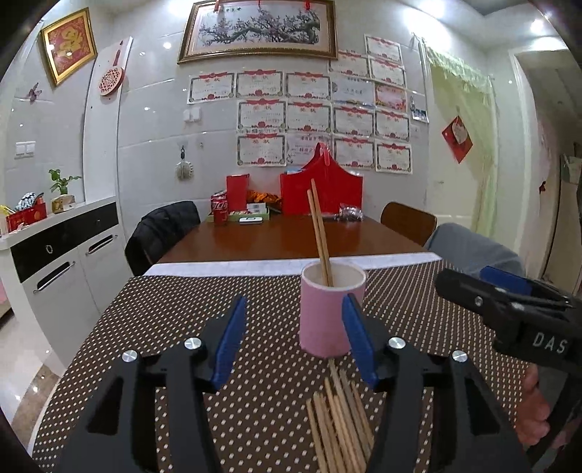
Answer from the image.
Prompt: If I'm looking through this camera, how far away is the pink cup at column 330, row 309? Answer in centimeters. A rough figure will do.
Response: 24

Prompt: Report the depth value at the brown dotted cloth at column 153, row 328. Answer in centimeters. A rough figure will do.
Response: 30

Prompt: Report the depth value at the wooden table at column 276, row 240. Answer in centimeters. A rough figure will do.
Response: 72

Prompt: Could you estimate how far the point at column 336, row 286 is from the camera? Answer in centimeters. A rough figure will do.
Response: 31

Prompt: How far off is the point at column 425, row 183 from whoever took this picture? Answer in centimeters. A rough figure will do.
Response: 132

